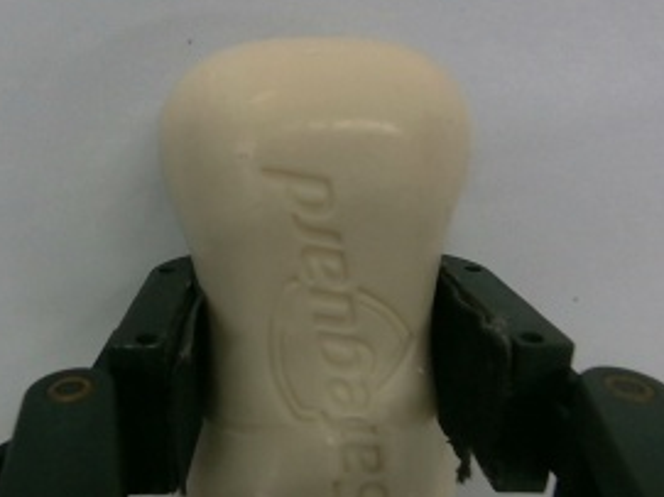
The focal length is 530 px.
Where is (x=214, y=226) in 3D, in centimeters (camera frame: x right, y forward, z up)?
(-1.8, 7.8, 0.3)

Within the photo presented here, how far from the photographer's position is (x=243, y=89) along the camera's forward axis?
75 mm

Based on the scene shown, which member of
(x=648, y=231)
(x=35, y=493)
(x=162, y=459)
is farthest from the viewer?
(x=648, y=231)

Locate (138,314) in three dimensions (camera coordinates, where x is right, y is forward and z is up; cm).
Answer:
(-2.8, 7.5, -1.0)

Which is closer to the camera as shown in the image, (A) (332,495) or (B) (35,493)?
(B) (35,493)

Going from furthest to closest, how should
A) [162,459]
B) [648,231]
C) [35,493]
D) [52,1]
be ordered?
[648,231], [52,1], [162,459], [35,493]

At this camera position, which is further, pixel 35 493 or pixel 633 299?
pixel 633 299

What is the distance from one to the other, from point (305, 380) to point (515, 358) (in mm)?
29

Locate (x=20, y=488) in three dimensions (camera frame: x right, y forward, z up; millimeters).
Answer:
(-30, 47, -23)

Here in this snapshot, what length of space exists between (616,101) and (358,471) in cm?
9.5

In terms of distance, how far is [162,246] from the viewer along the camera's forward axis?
108mm

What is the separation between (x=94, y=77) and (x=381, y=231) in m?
0.066

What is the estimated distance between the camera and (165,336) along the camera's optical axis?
0.069 m

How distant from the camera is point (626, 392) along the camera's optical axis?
0.216 ft

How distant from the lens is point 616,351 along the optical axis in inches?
5.20

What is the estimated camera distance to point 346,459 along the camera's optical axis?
7.8 cm

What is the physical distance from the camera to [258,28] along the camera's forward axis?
10.5 cm

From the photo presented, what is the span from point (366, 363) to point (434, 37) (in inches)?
2.73

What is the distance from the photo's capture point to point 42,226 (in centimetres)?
10.4

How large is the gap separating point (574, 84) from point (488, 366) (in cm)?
7.3

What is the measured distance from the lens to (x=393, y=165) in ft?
0.251

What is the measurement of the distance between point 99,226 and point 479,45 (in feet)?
0.284

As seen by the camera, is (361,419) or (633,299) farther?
(633,299)
